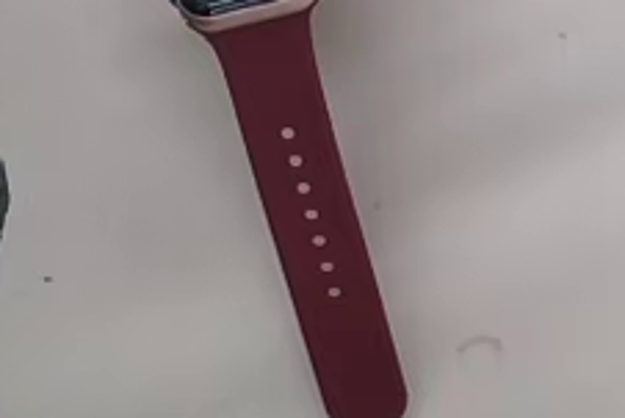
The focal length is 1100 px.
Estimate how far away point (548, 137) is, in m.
0.285
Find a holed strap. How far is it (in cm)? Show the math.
Pixel: (305, 250)
Edges: (271, 239), (357, 216)
Size in the image = √((357 - 271)² + (239 - 216)²) = 89 px
Actual size ≈ 1.9 cm
Distance = focal length × actual size / size in the image = 1100 × 1.9 / 89 = 23.5 cm
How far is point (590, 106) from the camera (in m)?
0.289
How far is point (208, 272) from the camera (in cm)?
27.3
